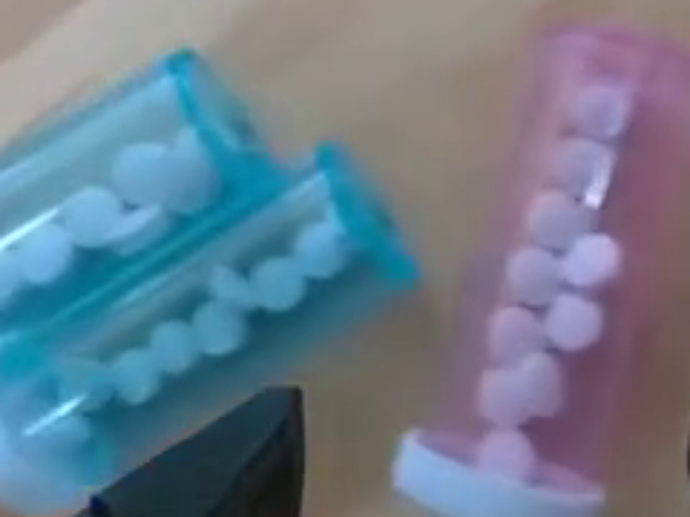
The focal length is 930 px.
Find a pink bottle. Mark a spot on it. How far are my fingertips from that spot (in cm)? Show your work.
Where the fingertips would meet: at (518, 436), depth ≈ 11.0 cm
Pink bottle: at (504, 463), depth ≈ 12.1 cm
Forward = object depth − fingertip depth = 12.1 − 11.0 = 1.1 cm
Right of the fingertips ≈ -0.1 cm
Down from the fingertips ≈ 0.6 cm
Distance = √(forward² + right² + down²) = √(1.1² + (-0.1)² + 0.6²) = 1.3 cm
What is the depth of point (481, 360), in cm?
13.5
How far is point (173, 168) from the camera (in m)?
0.14
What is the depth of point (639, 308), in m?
0.13
